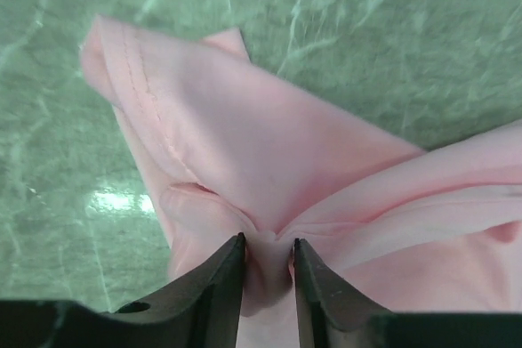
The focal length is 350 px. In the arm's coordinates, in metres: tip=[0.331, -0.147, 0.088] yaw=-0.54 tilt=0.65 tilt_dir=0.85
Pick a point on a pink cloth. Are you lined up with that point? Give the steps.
Pink cloth: at (267, 157)
Spot straight below the gripper: (262, 214)
Offset right in the picture ~ 0.003 m
Offset up in the picture ~ 0.031 m
Picture right, in the arm's axes = (cos(yaw), sin(yaw)) = (cos(-0.54), sin(-0.54)) = (0.858, -0.514)
Picture up, in the arm's axes = (-sin(yaw), cos(yaw)) = (0.514, 0.858)
Move = offset right * picture right + offset up * picture up = 0.003 * (0.858, -0.514) + 0.031 * (0.514, 0.858) = (0.019, 0.025) m
Target = tip + move = (0.331, -0.147) + (0.019, 0.025) = (0.350, -0.122) m
Length of the move = sqrt(0.019**2 + 0.025**2) = 0.031 m
Lined up (within 0.02 m)? 0.031 >= 0.02, so no
